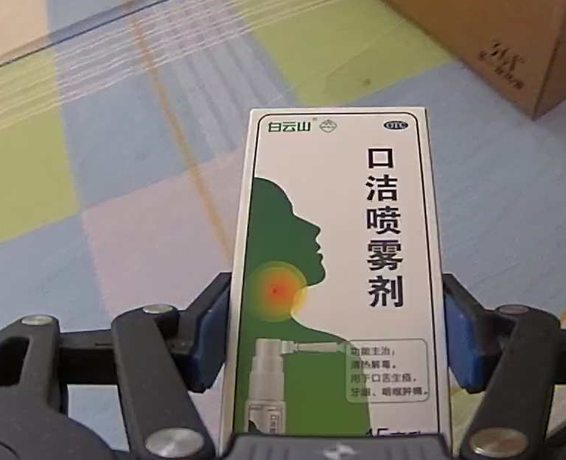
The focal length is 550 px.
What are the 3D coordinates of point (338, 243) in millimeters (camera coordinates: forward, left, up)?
(143, -14, -3)

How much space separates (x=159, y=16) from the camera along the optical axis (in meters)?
0.384

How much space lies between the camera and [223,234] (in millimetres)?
283

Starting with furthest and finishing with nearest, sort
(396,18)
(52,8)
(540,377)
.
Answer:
1. (52,8)
2. (396,18)
3. (540,377)

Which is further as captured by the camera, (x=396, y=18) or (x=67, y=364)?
(x=396, y=18)

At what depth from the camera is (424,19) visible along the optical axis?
0.337 meters

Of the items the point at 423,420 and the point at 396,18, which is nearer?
the point at 423,420

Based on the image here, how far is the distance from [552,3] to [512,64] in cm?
5.6

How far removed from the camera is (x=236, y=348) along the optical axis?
5.25 inches

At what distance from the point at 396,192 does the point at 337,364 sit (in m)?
0.049

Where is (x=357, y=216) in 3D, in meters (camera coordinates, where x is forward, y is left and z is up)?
(0.146, -0.020, 0.003)

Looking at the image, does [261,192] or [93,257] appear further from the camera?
[93,257]

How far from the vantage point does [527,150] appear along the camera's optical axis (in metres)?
0.290

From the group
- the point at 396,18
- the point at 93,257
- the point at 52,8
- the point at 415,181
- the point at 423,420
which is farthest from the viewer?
the point at 52,8

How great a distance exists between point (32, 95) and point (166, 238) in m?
0.167

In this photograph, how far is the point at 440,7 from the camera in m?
0.314

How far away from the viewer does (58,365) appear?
8.6cm

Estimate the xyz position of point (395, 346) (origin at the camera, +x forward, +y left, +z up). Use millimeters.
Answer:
(129, -26, -28)

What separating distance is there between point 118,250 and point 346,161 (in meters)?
0.170

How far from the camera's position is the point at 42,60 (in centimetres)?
37.3

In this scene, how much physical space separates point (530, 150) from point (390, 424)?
22.2 centimetres

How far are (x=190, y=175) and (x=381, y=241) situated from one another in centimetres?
18.4

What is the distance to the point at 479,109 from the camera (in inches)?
12.15
